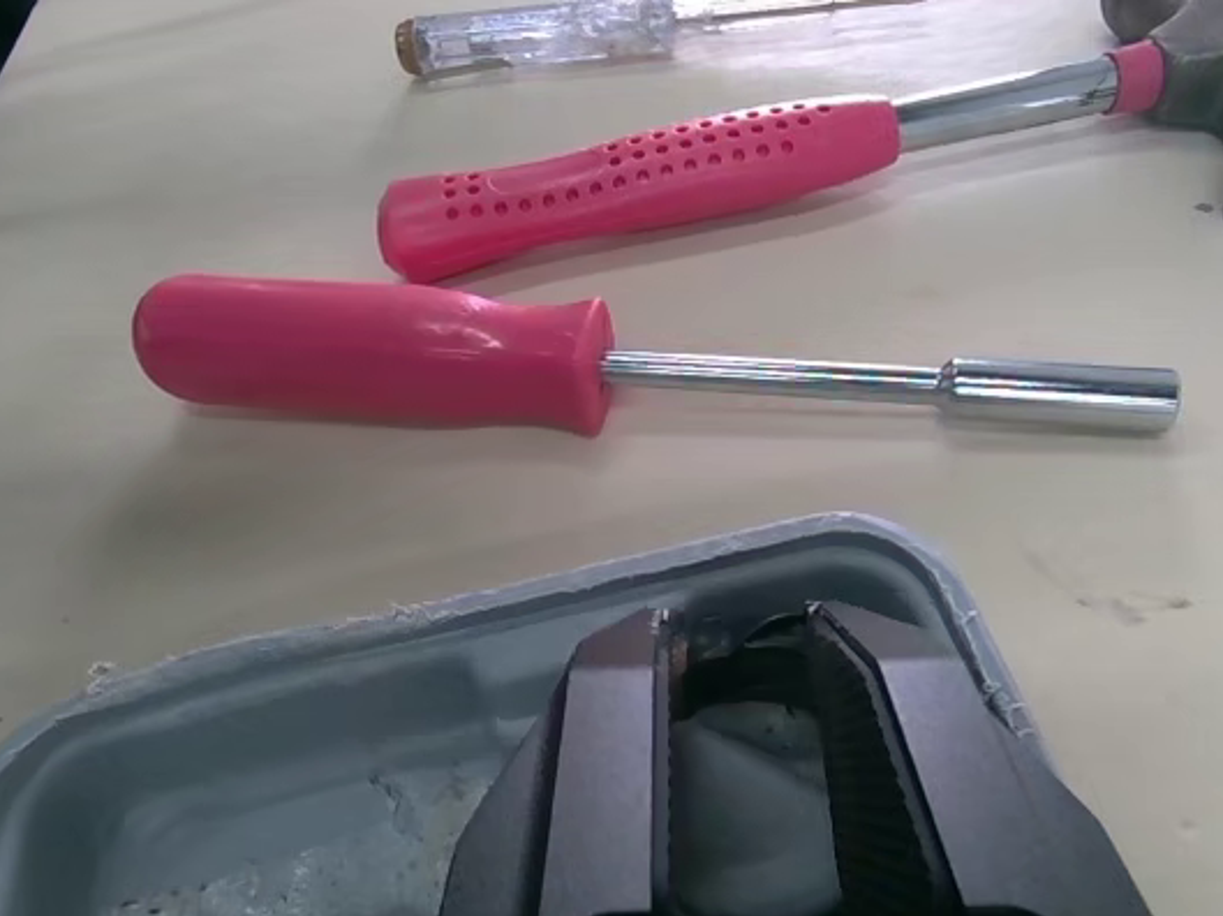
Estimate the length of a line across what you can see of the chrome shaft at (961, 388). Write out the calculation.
Actual span ~ 9.5 cm
Edge pixels: (602, 367), (1181, 402)
Span in the image = sqrt((1181 - 602)**2 + (402 - 367)**2) = 580 px
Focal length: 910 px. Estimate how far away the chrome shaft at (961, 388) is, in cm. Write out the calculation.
Depth = focal length * actual span / span in the image = 910 * 9.5 / 580 = 14.9 cm
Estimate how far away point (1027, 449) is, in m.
0.149
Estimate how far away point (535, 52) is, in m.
0.249
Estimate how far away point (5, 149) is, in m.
0.280
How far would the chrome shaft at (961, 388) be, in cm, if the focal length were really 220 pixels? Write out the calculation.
Depth = focal length * actual span / span in the image = 220 * 9.5 / 580 = 3.6 cm
